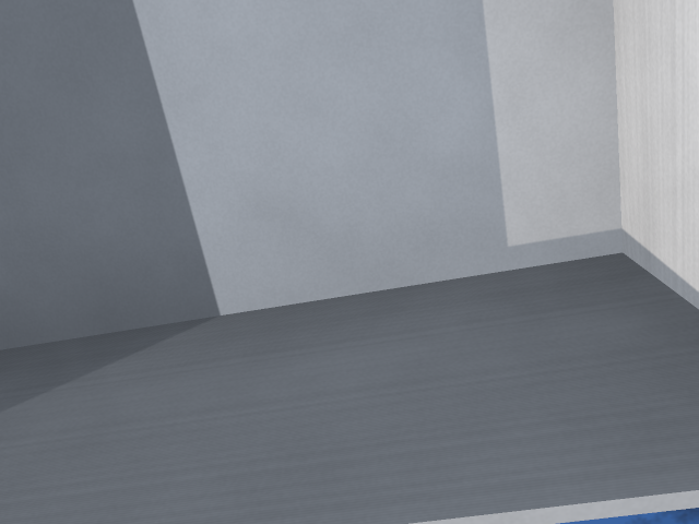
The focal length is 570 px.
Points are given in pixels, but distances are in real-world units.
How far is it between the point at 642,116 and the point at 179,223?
0.110 metres

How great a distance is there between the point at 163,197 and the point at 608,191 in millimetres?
110

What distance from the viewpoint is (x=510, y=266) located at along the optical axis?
146mm

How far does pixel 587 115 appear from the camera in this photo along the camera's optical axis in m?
0.134

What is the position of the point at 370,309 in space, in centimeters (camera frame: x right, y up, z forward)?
(0.5, -1.2, 13.9)

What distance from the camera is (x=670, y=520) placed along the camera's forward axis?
17.3 cm

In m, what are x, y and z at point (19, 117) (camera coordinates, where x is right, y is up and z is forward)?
(-0.080, 0.035, 0.139)

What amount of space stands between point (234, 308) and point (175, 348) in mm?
20

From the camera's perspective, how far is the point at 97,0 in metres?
0.130

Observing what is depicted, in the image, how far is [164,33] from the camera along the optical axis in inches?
5.19

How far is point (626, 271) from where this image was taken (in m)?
0.133

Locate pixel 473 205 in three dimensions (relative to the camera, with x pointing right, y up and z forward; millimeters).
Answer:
(31, 14, 142)

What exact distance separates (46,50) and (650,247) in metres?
0.145

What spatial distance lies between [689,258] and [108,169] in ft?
0.431

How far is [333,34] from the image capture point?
0.130 metres

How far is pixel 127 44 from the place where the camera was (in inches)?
5.23

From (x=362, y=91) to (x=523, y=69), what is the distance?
37mm

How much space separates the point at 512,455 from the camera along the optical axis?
0.266 feet
